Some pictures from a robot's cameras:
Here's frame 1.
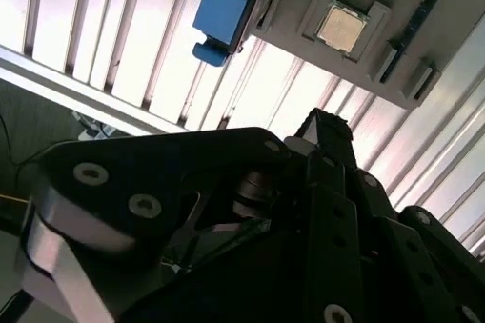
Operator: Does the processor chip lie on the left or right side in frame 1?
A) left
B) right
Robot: B
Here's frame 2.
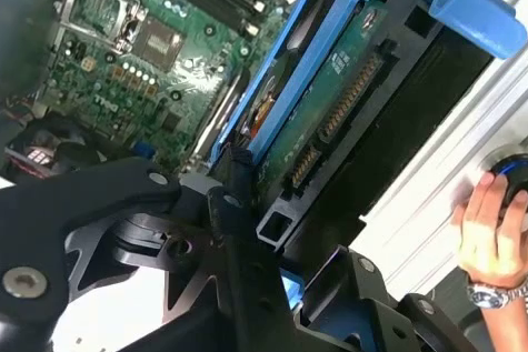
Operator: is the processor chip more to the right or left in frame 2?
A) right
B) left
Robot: B
